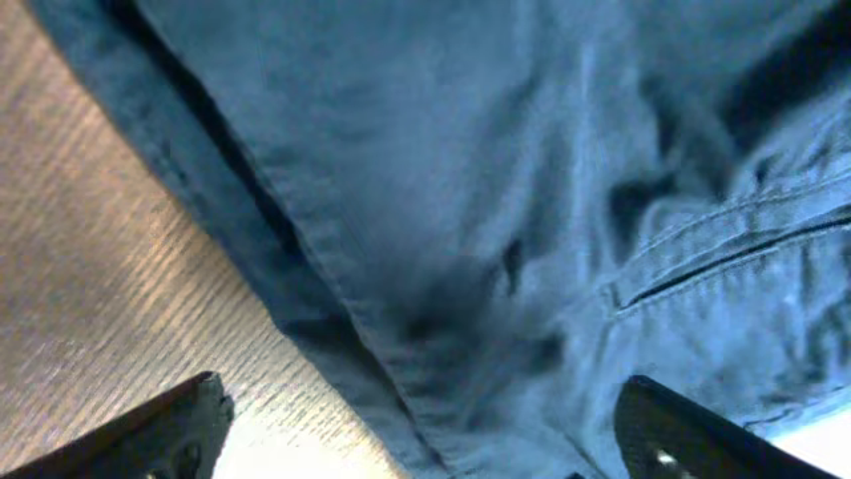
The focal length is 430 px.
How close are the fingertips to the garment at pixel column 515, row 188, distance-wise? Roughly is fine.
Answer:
about 6 cm
